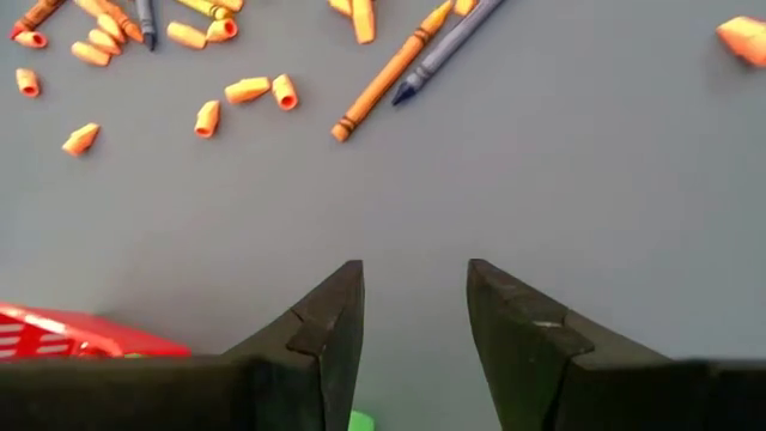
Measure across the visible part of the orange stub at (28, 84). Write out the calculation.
Actual span ≈ 2.3 cm
Opposite edges: (24, 68), (31, 97)
Apparent span = √((31 − 24)² + (97 − 68)²) = 30 px
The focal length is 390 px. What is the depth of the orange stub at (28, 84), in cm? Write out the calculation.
Distance from the camera = focal length × actual span ÷ apparent span = 390 × 2.3 ÷ 30 = 29.9 cm
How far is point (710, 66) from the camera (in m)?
0.166
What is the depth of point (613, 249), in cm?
16.5
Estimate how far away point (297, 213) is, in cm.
21.5
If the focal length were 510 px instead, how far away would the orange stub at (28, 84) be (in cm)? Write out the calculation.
Distance from the camera = focal length × actual span ÷ apparent span = 510 × 2.3 ÷ 30 = 39.1 cm
